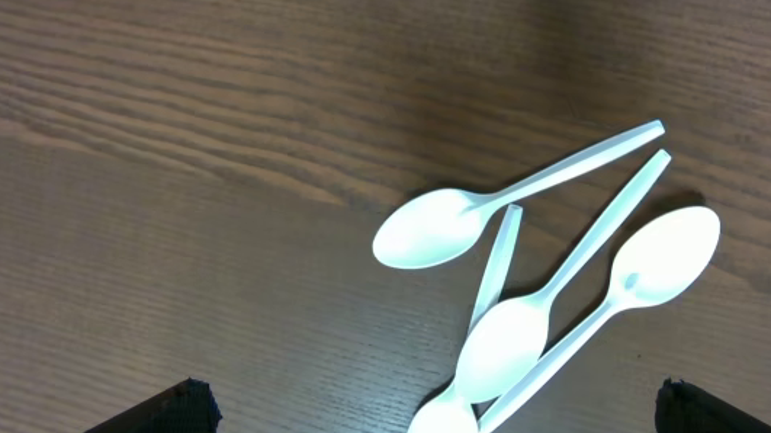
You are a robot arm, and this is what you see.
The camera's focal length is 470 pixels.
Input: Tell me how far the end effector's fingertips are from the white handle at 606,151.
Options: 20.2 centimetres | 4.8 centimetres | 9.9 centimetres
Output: 20.2 centimetres
